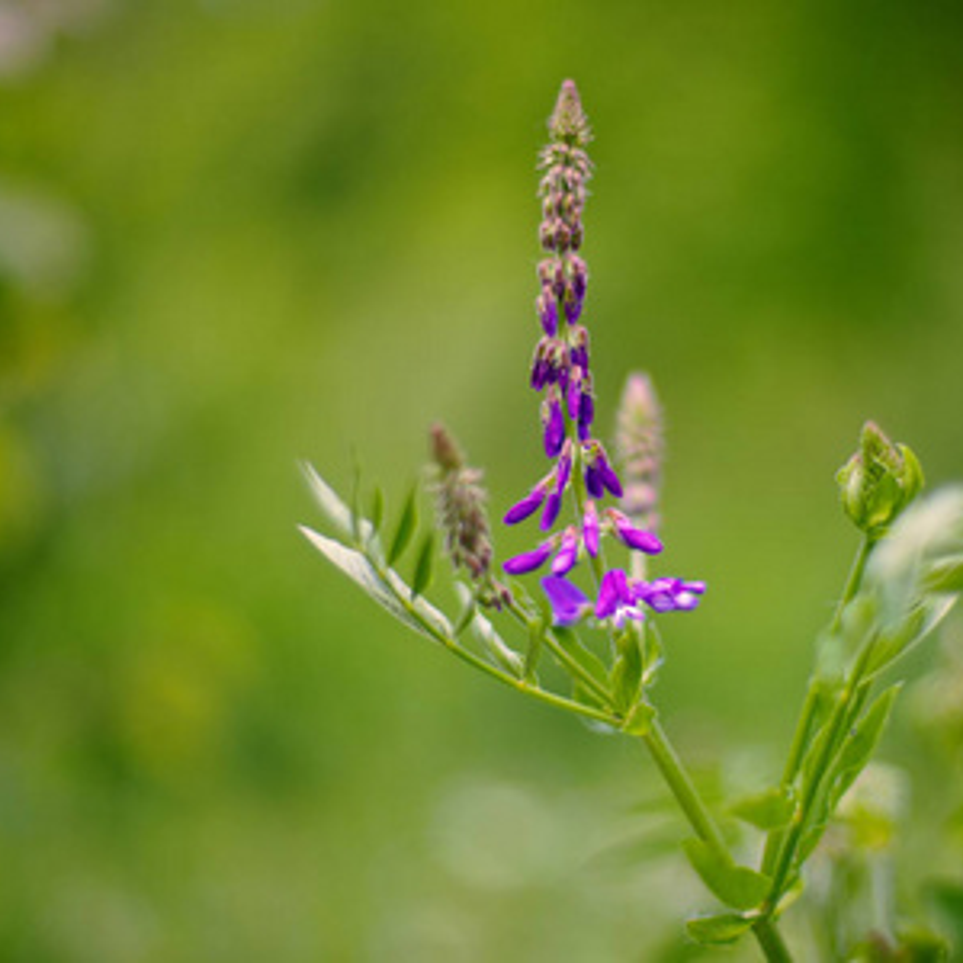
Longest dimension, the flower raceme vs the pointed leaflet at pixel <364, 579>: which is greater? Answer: flower raceme
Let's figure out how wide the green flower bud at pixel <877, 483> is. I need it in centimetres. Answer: 1.5
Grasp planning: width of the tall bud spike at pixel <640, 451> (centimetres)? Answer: 0.8
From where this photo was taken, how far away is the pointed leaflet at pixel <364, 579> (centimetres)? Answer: 29.3
